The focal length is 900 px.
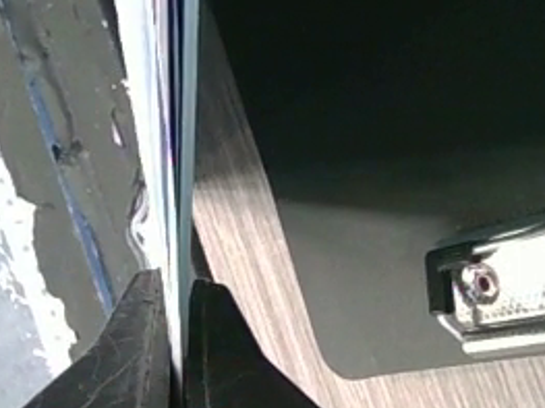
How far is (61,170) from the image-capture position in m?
0.373

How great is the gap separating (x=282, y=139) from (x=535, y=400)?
0.317 ft

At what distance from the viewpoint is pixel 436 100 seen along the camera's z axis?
0.699 ft

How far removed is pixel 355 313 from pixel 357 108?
0.187 feet

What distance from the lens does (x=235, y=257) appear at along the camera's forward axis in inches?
12.33

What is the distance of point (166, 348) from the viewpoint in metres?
0.108

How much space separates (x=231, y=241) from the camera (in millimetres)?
313

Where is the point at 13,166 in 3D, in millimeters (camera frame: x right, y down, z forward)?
(-118, -17, 397)

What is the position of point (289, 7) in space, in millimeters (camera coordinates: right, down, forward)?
(4, -52, 237)

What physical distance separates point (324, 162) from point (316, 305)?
43 millimetres

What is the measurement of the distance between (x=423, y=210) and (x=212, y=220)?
11.1cm

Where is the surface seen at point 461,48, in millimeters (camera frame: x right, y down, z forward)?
(42, -35, 205)

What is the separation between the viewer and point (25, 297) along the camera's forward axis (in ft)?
1.377

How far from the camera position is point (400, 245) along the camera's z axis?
0.231 metres

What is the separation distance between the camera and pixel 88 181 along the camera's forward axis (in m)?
0.365

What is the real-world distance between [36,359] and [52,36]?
162 mm

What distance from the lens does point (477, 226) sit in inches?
8.41
